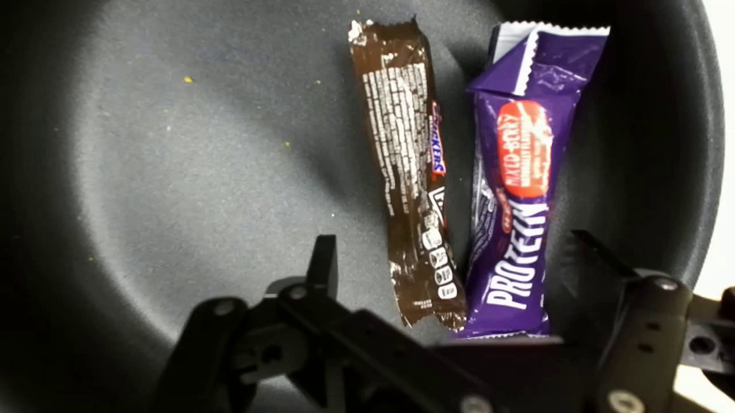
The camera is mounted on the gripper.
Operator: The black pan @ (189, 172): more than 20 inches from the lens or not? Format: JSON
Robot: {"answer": false}
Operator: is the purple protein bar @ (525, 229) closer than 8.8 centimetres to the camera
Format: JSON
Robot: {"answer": false}
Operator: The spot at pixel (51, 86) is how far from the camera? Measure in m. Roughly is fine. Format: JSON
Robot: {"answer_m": 0.17}
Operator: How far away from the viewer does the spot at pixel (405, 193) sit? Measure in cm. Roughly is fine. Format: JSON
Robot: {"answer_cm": 17}
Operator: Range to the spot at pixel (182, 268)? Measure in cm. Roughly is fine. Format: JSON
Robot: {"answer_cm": 20}
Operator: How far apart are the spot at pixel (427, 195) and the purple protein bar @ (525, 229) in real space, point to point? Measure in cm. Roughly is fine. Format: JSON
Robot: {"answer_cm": 4}
